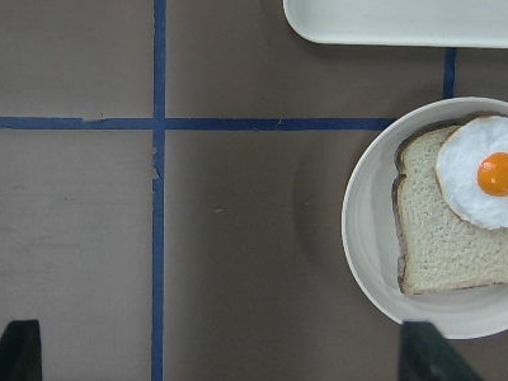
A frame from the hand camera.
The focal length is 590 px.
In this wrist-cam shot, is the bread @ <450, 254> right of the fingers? yes
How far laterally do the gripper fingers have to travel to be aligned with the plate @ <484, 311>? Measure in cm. 24.7 centimetres right
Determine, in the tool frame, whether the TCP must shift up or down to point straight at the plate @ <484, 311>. down
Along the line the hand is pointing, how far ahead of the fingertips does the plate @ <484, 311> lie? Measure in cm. approximately 31.7 centimetres
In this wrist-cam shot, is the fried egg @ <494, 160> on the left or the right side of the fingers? right
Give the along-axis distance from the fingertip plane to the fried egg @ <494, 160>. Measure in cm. approximately 30.7 centimetres
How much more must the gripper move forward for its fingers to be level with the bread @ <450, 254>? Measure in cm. approximately 31.5 centimetres
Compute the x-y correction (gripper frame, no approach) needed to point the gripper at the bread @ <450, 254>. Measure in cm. 21.4 centimetres right and 8.5 centimetres down
